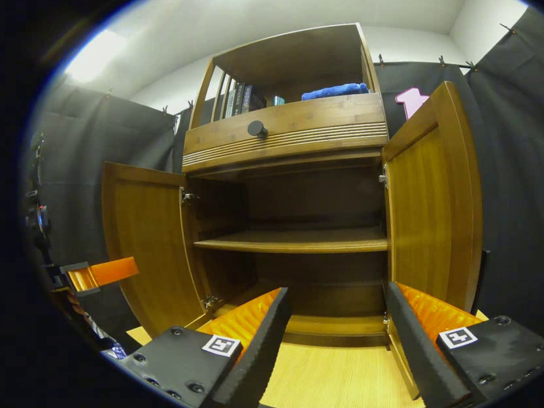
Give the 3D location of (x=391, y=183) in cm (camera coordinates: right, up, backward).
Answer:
(23.0, 4.6, -35.9)

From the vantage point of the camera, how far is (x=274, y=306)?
0.12 metres

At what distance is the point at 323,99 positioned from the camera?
448mm

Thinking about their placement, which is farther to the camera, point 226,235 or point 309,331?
point 226,235

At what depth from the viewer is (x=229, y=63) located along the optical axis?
746 mm

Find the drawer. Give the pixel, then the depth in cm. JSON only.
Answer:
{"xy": [286, 129], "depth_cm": 48.4}

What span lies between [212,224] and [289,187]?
0.37m

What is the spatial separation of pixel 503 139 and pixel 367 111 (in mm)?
898

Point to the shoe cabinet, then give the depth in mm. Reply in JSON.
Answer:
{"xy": [293, 154], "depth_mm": 475}

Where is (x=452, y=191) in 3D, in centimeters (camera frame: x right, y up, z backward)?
(15.4, 1.2, -13.3)

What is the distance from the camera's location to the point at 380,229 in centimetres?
61.9

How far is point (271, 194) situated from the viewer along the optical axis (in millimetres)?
944

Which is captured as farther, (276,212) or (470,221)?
(276,212)

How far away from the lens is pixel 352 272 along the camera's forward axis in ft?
2.63

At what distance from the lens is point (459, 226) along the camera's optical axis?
0.12 m

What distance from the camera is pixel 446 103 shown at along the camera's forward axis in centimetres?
11.4

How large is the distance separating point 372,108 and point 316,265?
73.4 cm

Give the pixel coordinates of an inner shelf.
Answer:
(297, 241)

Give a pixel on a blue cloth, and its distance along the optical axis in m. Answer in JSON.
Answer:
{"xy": [333, 92], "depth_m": 0.459}

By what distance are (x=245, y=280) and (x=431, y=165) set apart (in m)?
0.89

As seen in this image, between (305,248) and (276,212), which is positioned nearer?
(305,248)
